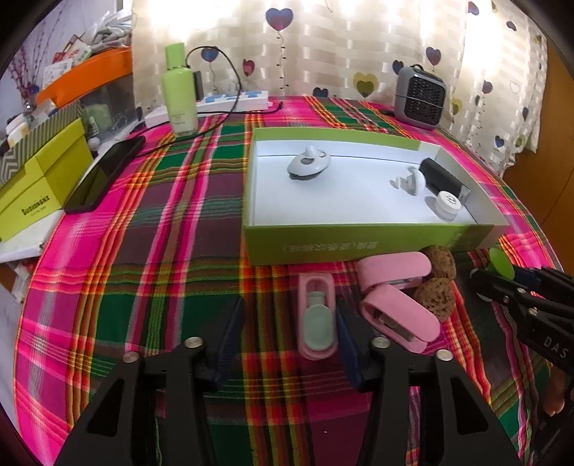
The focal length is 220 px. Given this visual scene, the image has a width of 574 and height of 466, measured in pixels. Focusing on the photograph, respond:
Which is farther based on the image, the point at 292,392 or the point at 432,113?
the point at 432,113

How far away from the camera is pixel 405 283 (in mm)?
116

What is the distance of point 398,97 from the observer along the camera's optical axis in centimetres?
33.4

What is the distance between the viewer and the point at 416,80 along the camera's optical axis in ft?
0.940

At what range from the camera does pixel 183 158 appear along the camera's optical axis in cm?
23.4

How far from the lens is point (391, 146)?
8.72 inches

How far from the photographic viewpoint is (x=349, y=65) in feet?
1.352

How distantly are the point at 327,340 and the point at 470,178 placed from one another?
0.233m

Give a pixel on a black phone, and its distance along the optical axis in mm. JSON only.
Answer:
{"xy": [104, 176], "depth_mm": 207}

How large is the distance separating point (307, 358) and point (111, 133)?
1.859 ft

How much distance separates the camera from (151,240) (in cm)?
15.4

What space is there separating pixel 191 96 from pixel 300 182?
8.90 inches

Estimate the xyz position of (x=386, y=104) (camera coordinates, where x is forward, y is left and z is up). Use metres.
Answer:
(0.475, -0.274, 0.383)

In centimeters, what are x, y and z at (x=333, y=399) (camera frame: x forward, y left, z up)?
(9.1, -2.4, -7.9)

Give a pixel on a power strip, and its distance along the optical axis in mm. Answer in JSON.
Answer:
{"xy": [229, 100], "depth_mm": 333}

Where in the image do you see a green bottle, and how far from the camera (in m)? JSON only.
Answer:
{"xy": [178, 89], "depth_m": 0.226}

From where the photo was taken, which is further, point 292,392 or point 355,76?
point 355,76

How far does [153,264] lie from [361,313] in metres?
0.145

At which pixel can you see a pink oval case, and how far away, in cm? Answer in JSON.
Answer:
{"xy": [318, 322], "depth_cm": 11.3}

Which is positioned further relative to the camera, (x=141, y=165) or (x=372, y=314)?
(x=141, y=165)

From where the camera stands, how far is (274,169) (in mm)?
211
